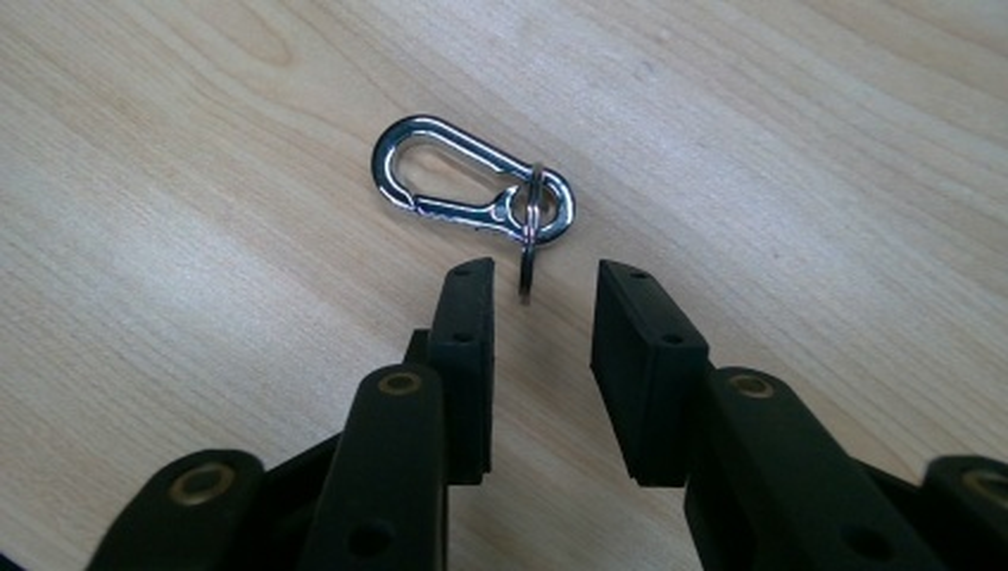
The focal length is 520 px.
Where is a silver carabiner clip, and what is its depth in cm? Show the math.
Pixel: (417, 129)
Opposite edges: (391, 126), (548, 241)
Size in pixels = √((548 - 391)² + (241 - 126)²) = 195 px
Actual size ≈ 4.6 cm
Depth = focal length · actual size / size in pixels = 520 · 4.6 / 195 = 12.3 cm
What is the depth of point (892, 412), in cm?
12.2
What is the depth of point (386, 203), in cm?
12.4
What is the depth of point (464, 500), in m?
0.121
